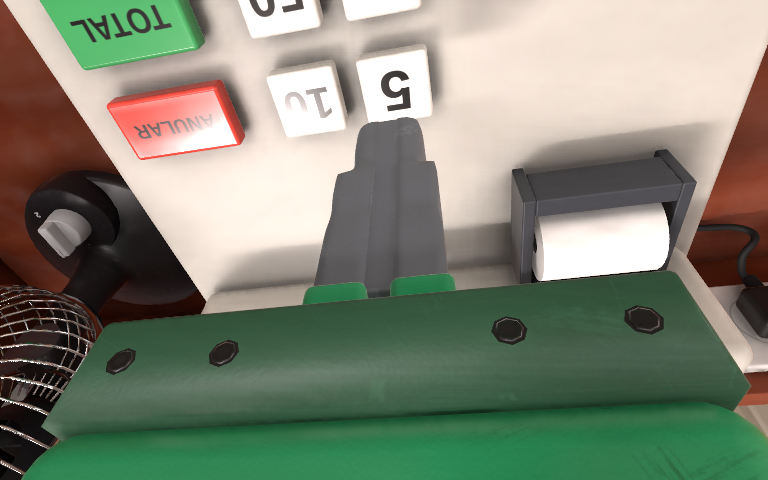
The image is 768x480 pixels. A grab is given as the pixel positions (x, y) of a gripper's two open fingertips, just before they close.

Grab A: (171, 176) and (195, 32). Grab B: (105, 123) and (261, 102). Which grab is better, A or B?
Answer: B

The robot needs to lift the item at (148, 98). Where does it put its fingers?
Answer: [[127, 148], [246, 81]]

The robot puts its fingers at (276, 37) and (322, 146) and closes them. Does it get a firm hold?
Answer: Yes

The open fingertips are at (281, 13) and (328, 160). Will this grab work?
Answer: Yes

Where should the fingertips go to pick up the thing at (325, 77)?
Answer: [[271, 8], [345, 163]]

